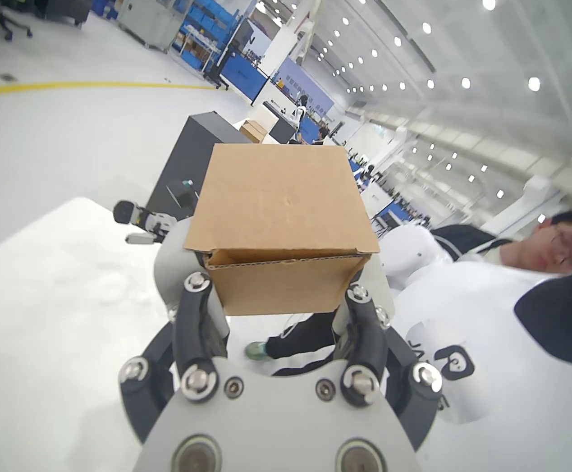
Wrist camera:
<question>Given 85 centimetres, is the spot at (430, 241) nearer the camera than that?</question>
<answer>yes</answer>
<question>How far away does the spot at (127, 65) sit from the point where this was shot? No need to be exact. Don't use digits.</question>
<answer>three hundred eleven centimetres</answer>
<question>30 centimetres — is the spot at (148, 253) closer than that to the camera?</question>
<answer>no</answer>
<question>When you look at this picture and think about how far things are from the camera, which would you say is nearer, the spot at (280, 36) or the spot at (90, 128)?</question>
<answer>the spot at (90, 128)</answer>
